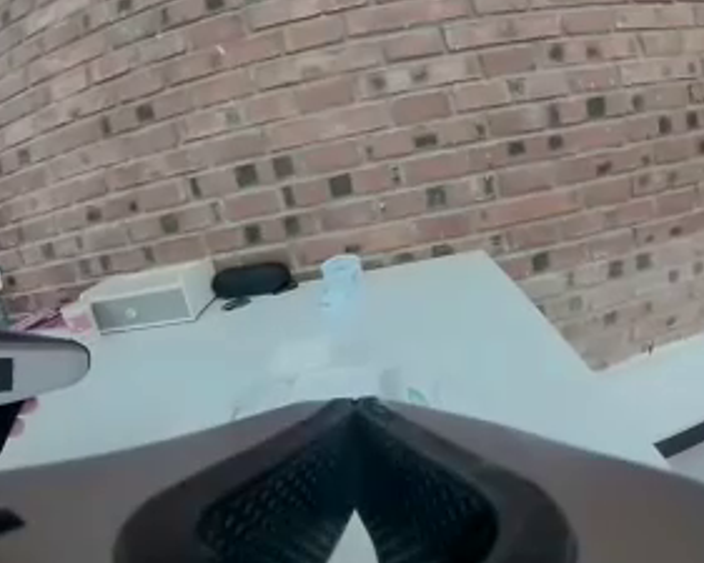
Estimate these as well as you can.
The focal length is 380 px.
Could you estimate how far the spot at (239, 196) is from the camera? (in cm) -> 71.3 cm or so.
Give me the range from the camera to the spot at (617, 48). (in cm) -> 56.7 cm, roughly.
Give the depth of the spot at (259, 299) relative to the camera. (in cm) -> I'd say 71.1 cm.
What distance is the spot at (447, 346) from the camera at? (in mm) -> 430 mm.
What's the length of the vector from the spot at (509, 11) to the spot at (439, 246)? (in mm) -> approx 477 mm
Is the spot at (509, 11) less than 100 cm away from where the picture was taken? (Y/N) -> Y
